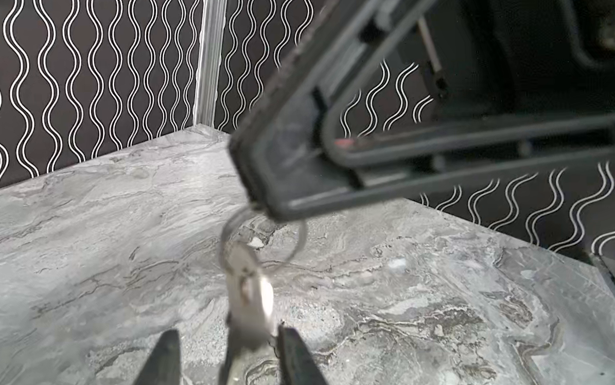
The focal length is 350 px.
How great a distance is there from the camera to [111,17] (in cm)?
49.8

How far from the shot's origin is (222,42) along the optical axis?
751 millimetres

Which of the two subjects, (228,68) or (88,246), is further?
(228,68)

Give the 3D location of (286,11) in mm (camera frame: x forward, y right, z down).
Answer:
(674, -43, -344)

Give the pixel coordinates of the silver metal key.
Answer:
(249,297)

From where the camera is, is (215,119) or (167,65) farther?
(215,119)

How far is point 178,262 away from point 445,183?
1.147 ft

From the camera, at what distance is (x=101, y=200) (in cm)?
42.0

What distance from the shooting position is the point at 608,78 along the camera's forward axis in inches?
2.81

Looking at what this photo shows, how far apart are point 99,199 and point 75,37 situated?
244 millimetres

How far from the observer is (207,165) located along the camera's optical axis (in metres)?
0.591

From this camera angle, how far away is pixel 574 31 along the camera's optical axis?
7.1cm

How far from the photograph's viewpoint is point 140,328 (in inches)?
11.34

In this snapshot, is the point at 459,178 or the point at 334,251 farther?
the point at 334,251

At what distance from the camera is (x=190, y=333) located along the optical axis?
0.988 ft

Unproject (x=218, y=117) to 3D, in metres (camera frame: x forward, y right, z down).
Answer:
(0.823, -0.222, -0.175)

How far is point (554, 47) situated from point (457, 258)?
1.606ft

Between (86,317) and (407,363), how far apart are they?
0.935 ft
